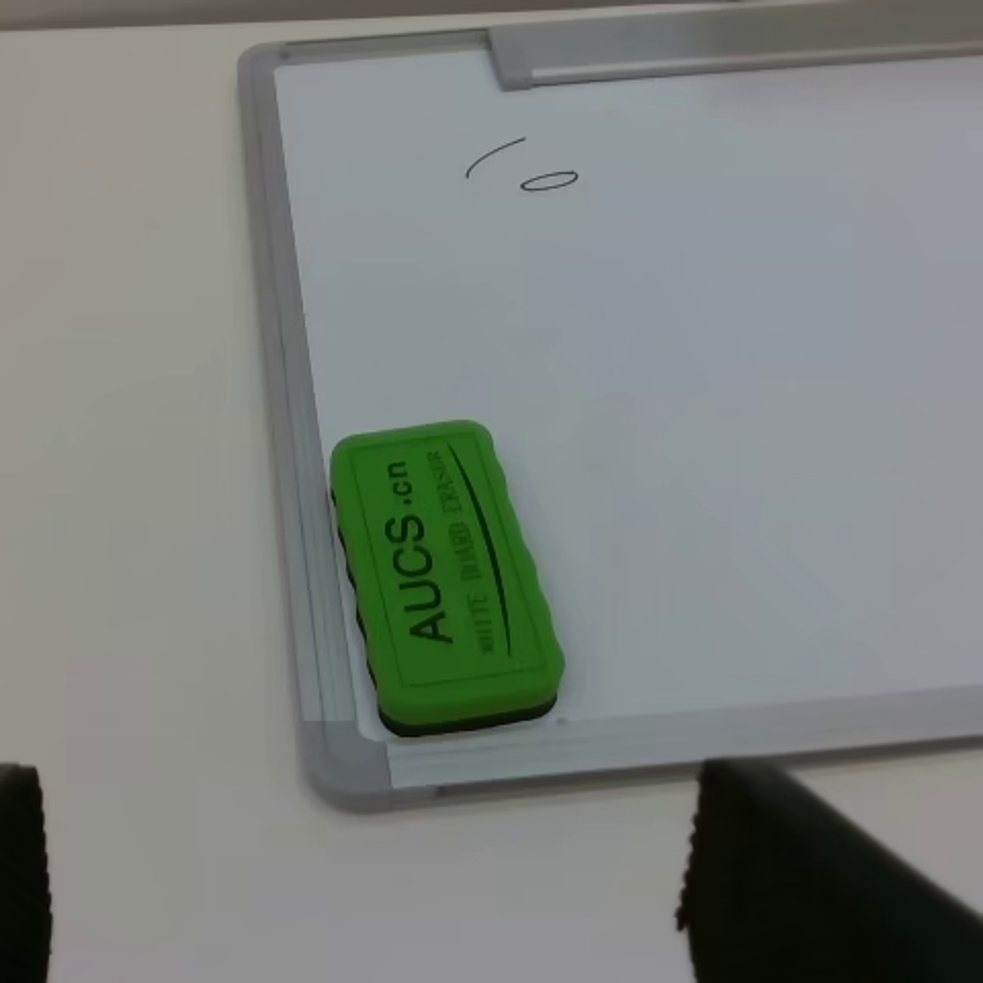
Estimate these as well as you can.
Would you say the green block is wider than 1 inch?

yep

how far away is the green block from the camera in this shot
Round it.

15 inches

